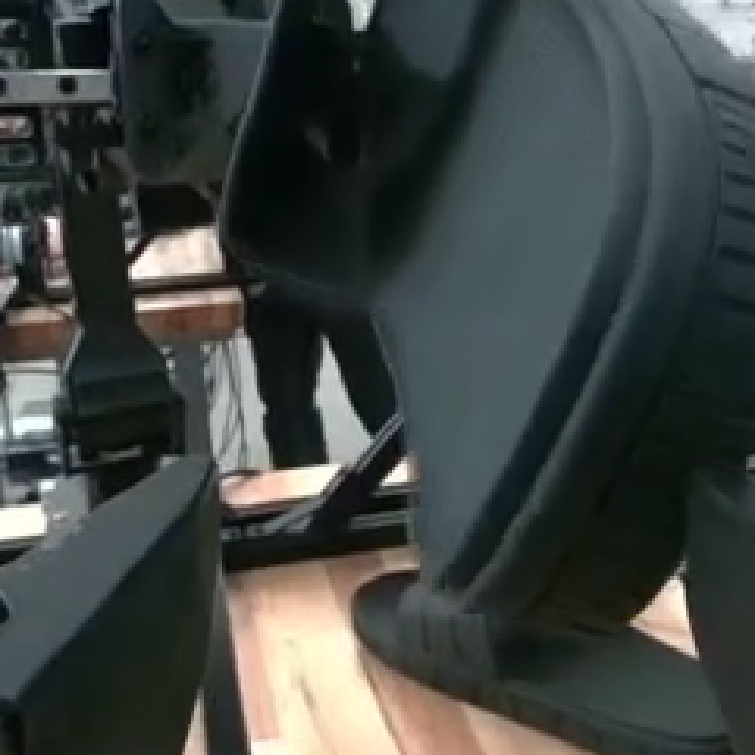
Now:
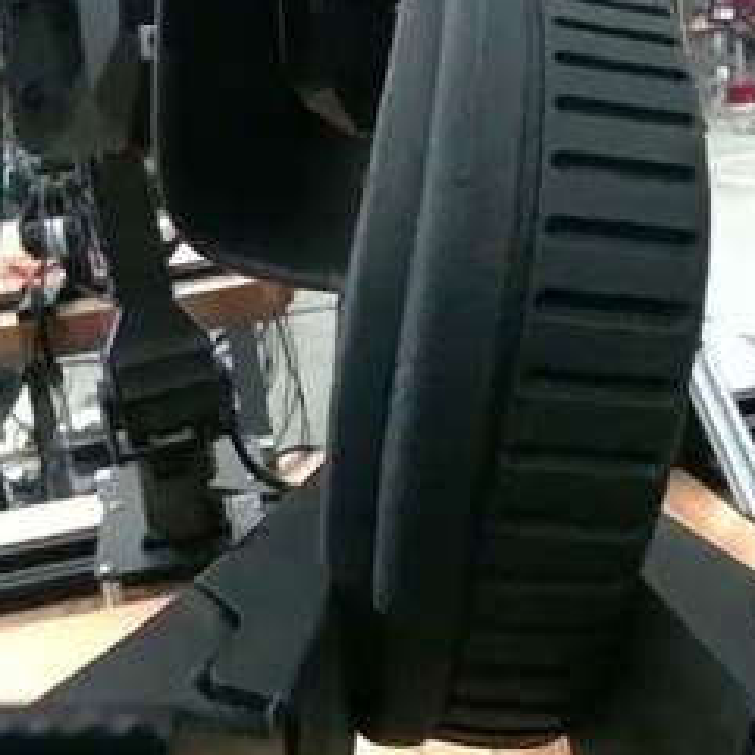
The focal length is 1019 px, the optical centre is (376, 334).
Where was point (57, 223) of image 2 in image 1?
[15, 231]
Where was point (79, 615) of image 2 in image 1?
hidden
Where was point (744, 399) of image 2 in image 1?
hidden
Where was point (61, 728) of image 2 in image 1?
on the gripper
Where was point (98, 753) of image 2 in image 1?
on the gripper
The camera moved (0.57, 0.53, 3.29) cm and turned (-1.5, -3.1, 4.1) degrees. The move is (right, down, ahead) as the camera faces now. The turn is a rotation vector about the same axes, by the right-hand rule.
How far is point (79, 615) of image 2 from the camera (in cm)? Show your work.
Match in image 1: hidden, so can't triangulate
Depth ≈ 66.8 cm
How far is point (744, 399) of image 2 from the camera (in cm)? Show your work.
Match in image 1: hidden, so can't triangulate
Depth ≈ 81.6 cm
